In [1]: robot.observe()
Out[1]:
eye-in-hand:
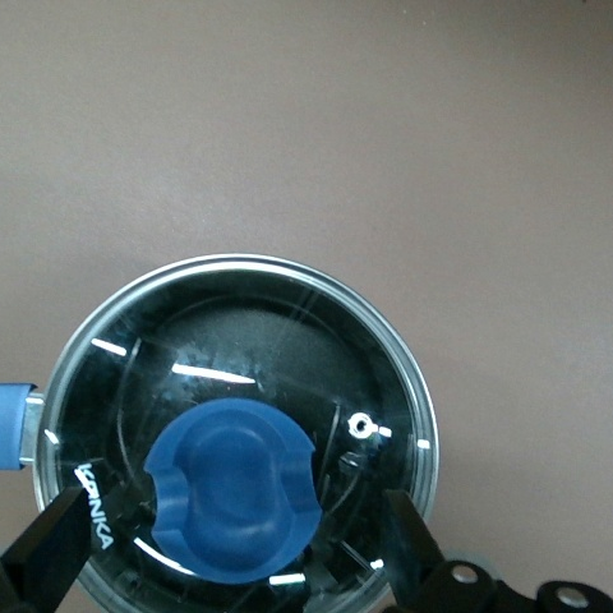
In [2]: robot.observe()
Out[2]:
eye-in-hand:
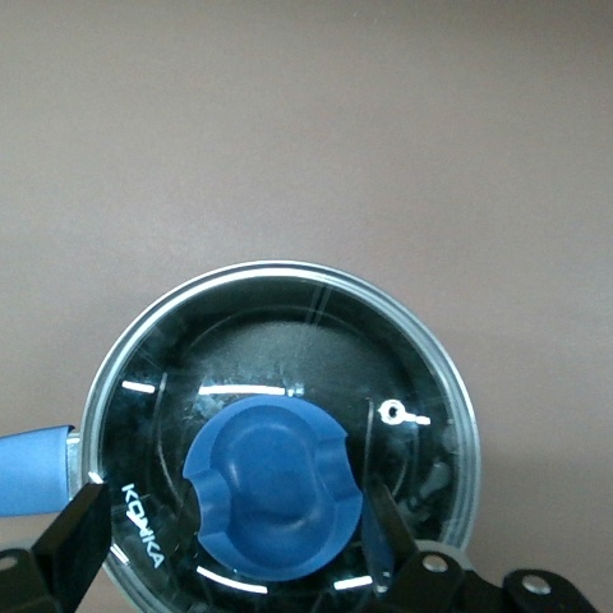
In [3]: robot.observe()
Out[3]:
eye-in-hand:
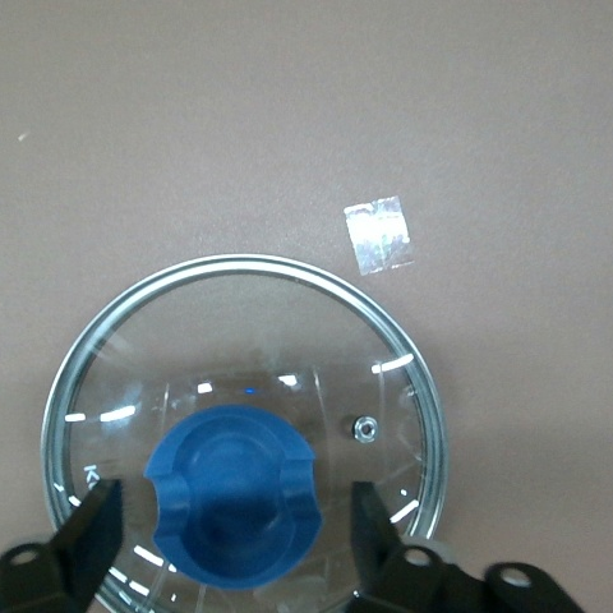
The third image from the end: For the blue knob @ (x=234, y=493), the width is 52 mm.
